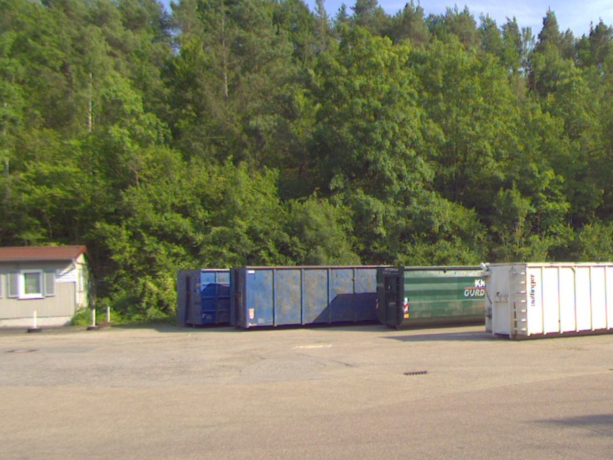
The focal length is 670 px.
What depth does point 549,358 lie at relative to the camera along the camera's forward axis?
16.3 m

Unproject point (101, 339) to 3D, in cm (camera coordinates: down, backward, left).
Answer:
(400, -2664, 756)

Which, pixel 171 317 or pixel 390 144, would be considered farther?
pixel 390 144

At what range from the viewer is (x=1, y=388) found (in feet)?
47.9

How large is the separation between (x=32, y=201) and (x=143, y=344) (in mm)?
23033

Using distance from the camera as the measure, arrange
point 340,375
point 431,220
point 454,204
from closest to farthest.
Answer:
point 340,375 < point 431,220 < point 454,204

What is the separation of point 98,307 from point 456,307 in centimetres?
1889

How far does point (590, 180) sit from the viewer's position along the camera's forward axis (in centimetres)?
4704

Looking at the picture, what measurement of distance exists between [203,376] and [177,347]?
8.27 metres

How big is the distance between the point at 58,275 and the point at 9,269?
84.7 inches

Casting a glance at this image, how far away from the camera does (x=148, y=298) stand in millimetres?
35262

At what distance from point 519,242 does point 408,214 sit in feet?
29.1

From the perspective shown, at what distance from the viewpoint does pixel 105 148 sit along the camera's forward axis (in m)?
45.4

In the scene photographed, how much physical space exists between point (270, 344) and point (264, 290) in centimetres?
570

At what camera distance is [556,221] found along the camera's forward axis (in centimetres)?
4438

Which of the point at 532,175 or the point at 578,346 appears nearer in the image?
the point at 578,346

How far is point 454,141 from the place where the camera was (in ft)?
151

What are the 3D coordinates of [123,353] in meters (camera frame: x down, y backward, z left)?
(3.72, -21.91, 5.57)

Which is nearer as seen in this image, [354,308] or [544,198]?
[354,308]

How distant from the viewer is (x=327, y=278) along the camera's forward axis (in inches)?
1170

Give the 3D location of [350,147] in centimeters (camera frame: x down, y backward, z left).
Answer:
(-500, -4271, -288)

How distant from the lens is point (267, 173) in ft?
137

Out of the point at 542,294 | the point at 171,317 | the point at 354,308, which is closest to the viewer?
the point at 542,294
